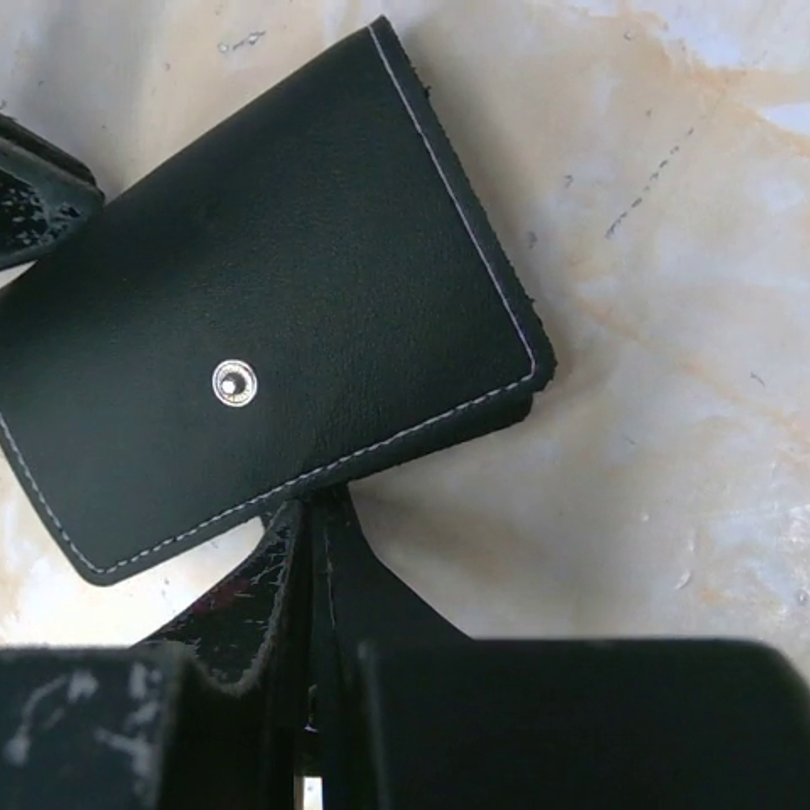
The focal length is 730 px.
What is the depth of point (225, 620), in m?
0.08
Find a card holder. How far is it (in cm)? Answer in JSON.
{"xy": [270, 333], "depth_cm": 13.4}
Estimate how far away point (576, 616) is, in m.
0.14
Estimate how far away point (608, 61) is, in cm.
12.6
